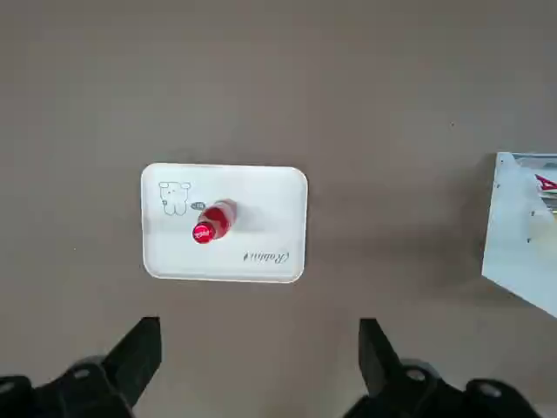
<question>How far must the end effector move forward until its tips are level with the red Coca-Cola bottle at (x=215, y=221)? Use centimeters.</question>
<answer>about 33.7 centimeters</answer>
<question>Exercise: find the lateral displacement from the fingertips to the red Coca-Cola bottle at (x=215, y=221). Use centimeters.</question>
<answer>left 9.1 centimeters</answer>
